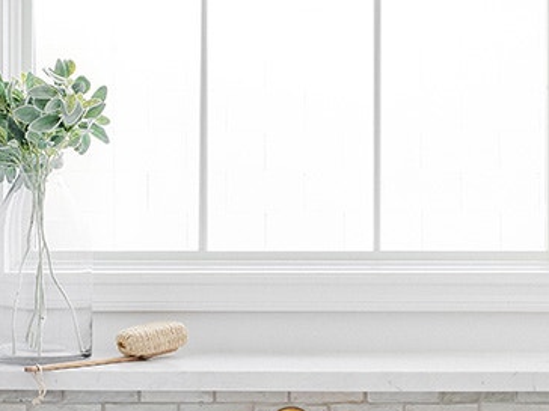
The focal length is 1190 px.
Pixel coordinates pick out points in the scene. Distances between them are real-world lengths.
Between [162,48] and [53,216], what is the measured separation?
1.52 feet

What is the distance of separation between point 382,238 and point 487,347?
34 centimetres

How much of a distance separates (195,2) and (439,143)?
64 cm

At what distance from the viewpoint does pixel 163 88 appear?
270 centimetres

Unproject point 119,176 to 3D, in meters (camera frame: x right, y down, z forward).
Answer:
(-0.35, -0.07, 2.71)

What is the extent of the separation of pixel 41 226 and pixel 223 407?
530mm

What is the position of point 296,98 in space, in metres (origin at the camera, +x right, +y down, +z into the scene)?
(0.05, -0.24, 2.70)

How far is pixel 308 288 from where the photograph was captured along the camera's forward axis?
2609 mm

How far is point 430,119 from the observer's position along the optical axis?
2.69m

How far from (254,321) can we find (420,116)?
0.60 meters

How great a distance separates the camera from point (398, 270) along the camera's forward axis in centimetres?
264

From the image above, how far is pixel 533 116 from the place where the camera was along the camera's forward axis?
269cm

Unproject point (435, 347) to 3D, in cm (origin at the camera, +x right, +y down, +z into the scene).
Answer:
(35, 31, 260)

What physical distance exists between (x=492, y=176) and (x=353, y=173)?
1.04ft

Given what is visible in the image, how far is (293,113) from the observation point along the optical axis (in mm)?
2704

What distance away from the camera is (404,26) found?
270cm

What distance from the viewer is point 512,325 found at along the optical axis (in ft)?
8.54

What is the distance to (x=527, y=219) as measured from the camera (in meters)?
2.70
